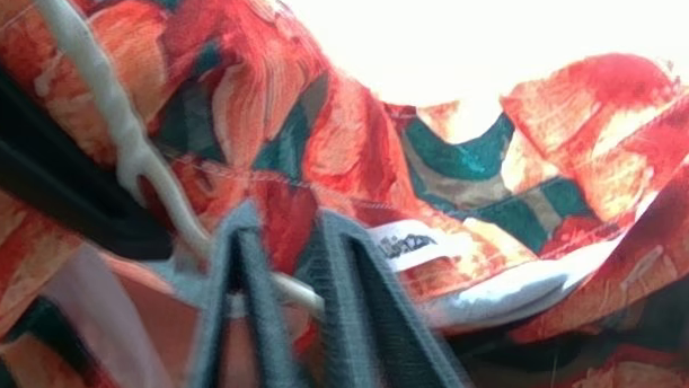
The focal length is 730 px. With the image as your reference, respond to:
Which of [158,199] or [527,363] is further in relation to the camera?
[527,363]

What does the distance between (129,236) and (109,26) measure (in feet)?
0.13

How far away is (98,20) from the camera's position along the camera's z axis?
0.13m

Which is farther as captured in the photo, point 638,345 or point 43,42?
point 638,345

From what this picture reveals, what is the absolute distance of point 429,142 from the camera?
0.32 meters

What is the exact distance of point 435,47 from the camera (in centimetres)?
37.4

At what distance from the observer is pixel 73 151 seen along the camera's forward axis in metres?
0.13

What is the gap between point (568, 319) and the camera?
24.9 centimetres

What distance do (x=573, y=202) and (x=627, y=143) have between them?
2.8 centimetres

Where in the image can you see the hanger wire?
(79, 38)

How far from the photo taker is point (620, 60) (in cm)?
32.3

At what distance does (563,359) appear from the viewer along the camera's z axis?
278 millimetres

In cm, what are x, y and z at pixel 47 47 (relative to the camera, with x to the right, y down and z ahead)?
(-5.5, -2.7, 13.0)

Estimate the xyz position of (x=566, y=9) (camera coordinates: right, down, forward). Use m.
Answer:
(0.105, -0.089, 0.380)

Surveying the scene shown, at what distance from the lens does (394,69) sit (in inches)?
14.49

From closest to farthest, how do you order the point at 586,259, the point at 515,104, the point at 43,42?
the point at 43,42 < the point at 586,259 < the point at 515,104

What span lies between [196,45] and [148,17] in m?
0.01

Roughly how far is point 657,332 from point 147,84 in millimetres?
223
